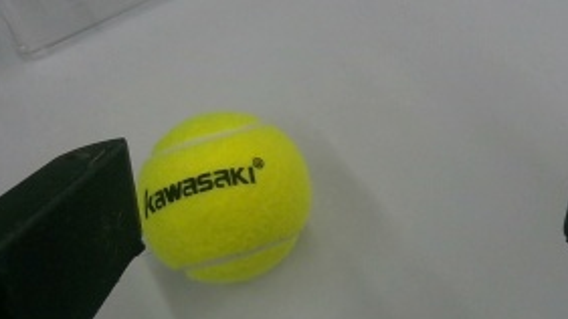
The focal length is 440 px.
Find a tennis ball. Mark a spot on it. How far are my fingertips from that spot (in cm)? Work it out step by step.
Where the fingertips would meet: at (355, 186), depth ≈ 11.2 cm
Tennis ball: at (225, 186), depth ≈ 14.5 cm
Ahead = object depth - fingertip depth = 14.5 - 11.2 = 3.3 cm
Right of the fingertips ≈ -4.0 cm
Down from the fingertips ≈ 0.2 cm
Total distance = sqrt(ahead^2 + right^2 + down^2) = sqrt(3.3^2 + (-4.0)^2 + 0.2^2) = 5.2 cm
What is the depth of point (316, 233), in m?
0.202
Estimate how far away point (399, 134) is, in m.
0.229
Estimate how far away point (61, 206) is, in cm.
6.6
